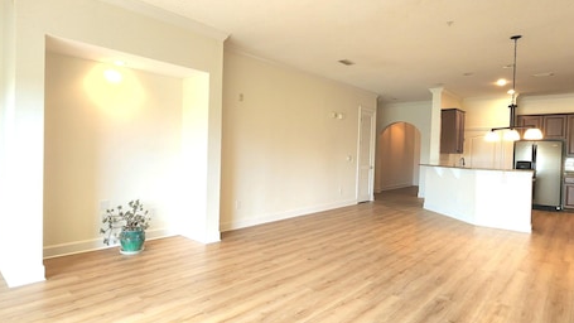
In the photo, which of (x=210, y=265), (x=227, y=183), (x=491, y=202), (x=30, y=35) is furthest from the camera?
(x=491, y=202)

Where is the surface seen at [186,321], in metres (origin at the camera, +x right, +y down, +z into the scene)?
(-0.76, 1.19, 2.48)

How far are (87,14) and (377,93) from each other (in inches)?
286

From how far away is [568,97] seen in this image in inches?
354

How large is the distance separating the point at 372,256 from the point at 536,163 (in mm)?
6509

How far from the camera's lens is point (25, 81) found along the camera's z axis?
279 centimetres

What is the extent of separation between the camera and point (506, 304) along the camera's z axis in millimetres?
3196

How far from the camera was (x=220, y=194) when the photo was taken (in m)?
4.96

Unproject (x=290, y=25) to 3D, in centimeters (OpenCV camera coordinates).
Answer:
(2, -166, 425)

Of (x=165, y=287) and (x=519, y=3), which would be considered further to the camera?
(x=519, y=3)

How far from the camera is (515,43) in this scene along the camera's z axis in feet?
16.2

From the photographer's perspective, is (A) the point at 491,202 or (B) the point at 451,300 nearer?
(B) the point at 451,300

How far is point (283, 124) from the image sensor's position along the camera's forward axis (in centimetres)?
623

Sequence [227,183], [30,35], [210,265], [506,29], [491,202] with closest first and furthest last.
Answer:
1. [30,35]
2. [210,265]
3. [506,29]
4. [227,183]
5. [491,202]

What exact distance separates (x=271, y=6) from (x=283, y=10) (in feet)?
0.53

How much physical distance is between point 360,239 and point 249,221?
175cm

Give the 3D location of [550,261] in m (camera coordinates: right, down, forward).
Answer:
(3.12, 1.21, 4.56)

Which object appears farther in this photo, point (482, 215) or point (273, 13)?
point (482, 215)

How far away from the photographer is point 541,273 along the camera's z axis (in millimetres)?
4107

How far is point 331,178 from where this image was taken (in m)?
7.61

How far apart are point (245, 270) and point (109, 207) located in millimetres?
1899

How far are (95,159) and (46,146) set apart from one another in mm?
550

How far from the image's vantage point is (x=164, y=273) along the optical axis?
11.0ft
